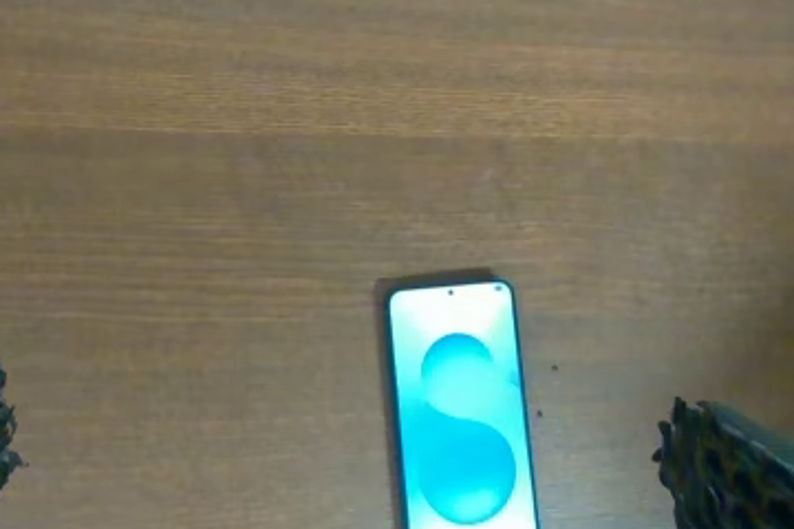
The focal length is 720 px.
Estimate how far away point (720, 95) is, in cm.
47.4
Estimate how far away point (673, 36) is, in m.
0.474
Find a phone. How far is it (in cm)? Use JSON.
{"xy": [453, 333], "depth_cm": 40.3}
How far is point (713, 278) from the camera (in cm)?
45.1
